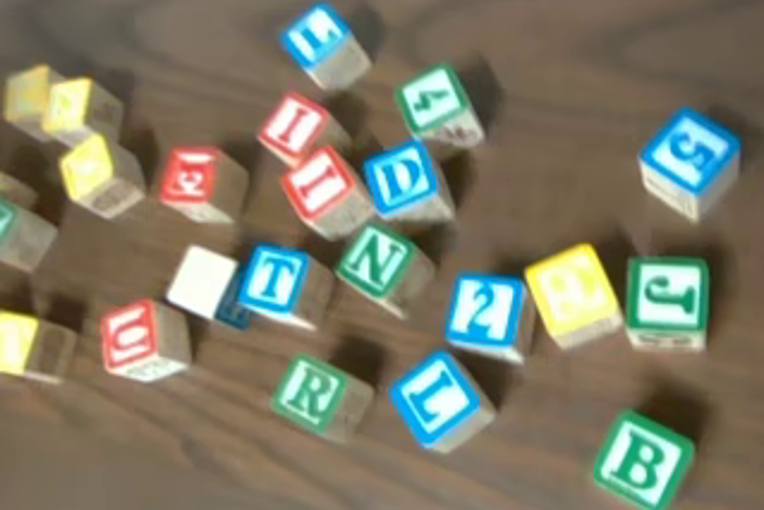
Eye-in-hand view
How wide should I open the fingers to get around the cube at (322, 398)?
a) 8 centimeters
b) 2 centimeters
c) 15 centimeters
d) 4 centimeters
d
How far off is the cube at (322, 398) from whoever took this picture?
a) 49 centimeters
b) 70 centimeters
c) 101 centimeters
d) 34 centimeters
d
